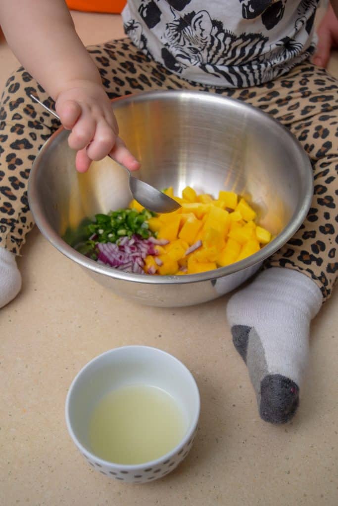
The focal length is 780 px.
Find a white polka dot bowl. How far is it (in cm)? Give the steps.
Pixel: (123, 377)
Edge pixels: (124, 481), (139, 345)
Size in the image = √((139 − 124)² + (481 − 345)²) = 137 px
True size ≈ 10.4 cm
Distance from the camera = focal length × true size / size in the image = 780 × 10.4 / 137 = 59.2 cm
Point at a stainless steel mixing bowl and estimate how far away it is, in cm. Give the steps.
Pixel: (178, 162)
Edge pixels: (30, 204), (308, 162)
Size in the image = √((308 − 30)² + (204 − 162)²) = 281 px
True size ≈ 27.0 cm
Distance from the camera = focal length × true size / size in the image = 780 × 27.0 / 281 = 74.9 cm
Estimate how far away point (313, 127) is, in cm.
75.8
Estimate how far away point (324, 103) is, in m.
0.772
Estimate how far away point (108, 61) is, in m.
0.813
